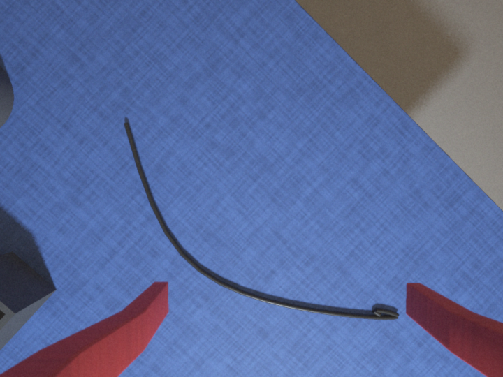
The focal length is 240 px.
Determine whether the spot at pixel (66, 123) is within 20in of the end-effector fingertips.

yes

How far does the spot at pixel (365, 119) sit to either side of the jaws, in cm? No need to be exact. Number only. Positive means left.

-11

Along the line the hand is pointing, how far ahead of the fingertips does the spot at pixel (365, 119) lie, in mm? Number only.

167

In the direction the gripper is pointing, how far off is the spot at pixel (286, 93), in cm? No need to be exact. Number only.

16

